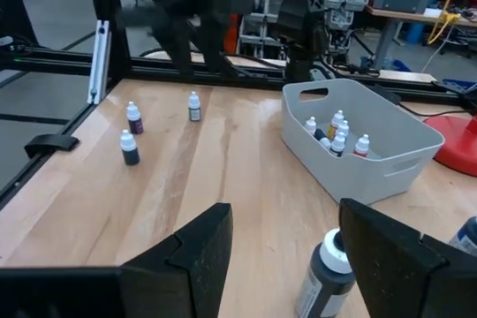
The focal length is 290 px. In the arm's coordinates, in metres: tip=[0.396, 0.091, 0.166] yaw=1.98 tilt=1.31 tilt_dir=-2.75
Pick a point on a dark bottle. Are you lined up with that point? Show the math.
Dark bottle: pixel (326, 276)
Going straight down, the gripper lands: below the image
Offset right in the image ≈ 0.040 m
Offset up in the image ≈ 0.034 m
Image right, in the arm's axes = (cos(yaw), sin(yaw)) = (cos(1.98), sin(1.98)) = (-0.398, 0.917)
Image up, in the arm's axes = (-sin(yaw), cos(yaw)) = (-0.917, -0.398)
Move = offset right × image right + offset up × image up = 0.040 × (-0.398, 0.917) + 0.034 × (-0.917, -0.398) = (-0.047, 0.023) m
Target = tip + move = (0.396, 0.091) + (-0.047, 0.023) = (0.349, 0.114) m
Length of the move = √((-0.047)² + 0.023²) = 0.052 m
Lined up (within 0.02 m)? 0.052 ≥ 0.02, so no
